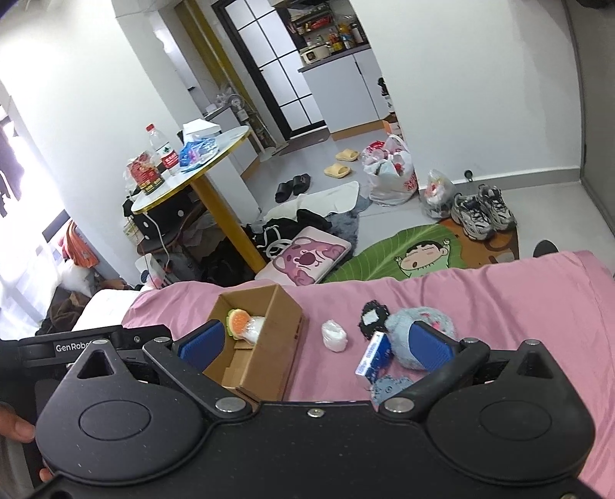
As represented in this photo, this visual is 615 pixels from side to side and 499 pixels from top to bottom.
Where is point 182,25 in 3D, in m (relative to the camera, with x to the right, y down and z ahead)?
(-1.549, -2.661, 2.269)

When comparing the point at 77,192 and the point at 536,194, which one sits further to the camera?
the point at 77,192

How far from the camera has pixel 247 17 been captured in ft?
7.36

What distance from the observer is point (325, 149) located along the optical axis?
99.01 inches

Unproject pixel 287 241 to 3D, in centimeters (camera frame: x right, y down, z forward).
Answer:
(-13.8, -6.0, 142.3)

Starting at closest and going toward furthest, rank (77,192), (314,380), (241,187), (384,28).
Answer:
(314,380), (384,28), (77,192), (241,187)

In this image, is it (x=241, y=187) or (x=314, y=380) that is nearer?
(x=314, y=380)

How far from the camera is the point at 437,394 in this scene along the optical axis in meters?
0.06

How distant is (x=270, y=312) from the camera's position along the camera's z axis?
449 millimetres

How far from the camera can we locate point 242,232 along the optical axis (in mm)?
1271

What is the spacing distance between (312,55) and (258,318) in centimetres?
235.7

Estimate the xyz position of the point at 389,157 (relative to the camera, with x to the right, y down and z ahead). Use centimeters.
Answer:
(36.8, -47.9, 134.4)

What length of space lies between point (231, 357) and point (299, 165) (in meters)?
2.21

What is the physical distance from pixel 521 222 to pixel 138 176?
157.5cm

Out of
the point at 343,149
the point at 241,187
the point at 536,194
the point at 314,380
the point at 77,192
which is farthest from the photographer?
the point at 343,149

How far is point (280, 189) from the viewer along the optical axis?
206.7 centimetres

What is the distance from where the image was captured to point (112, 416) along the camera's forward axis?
42mm

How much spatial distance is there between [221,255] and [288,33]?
2412 mm

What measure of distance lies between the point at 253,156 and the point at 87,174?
1956mm

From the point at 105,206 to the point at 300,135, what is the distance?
2.36 meters

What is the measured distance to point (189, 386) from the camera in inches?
2.43

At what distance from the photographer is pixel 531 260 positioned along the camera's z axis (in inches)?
15.35

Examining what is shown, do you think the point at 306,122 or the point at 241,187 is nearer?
the point at 241,187
